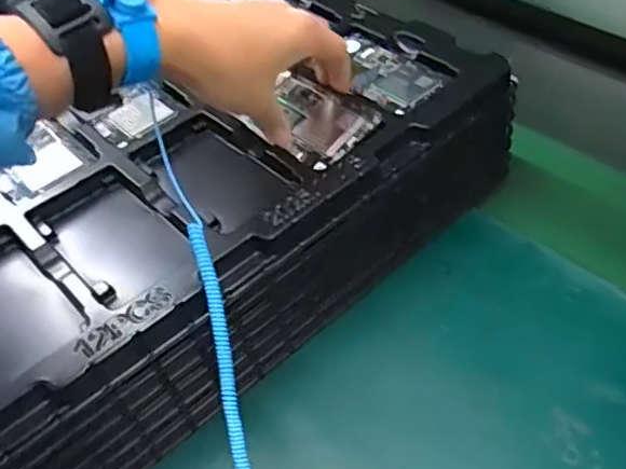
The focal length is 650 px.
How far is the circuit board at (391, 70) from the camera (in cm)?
54.4
